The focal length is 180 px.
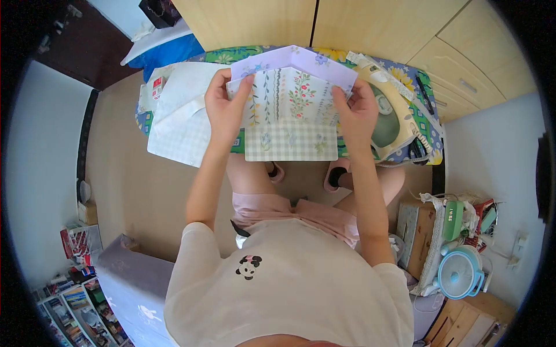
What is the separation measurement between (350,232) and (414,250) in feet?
1.606

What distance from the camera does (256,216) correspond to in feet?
1.665

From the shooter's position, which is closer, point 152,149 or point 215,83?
point 215,83

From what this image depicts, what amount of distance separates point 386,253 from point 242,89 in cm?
37.5

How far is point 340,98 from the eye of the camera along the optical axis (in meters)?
0.227

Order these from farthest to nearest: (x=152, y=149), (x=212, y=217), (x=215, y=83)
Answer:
(x=152, y=149)
(x=212, y=217)
(x=215, y=83)

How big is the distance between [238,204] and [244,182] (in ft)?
0.247

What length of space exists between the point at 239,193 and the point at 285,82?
33.0 centimetres

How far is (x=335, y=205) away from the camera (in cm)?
57.8

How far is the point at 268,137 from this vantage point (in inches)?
15.01

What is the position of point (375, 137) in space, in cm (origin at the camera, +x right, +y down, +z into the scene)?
(21.2, -8.8, 34.0)

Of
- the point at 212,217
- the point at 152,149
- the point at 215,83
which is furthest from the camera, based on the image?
the point at 152,149

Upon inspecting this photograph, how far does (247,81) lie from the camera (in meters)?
0.221

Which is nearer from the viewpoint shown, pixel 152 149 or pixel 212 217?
pixel 212 217

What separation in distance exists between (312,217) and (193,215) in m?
0.339

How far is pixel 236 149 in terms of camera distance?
1.255 feet

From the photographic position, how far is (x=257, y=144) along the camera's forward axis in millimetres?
381

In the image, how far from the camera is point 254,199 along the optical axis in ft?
1.611

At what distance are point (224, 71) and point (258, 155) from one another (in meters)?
0.204

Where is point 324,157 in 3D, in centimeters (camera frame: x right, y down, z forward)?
(10.2, -4.4, 38.0)

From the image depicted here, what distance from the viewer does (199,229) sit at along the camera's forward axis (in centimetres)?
31.3

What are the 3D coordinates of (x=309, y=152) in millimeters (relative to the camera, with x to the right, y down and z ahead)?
(69, -55, 381)
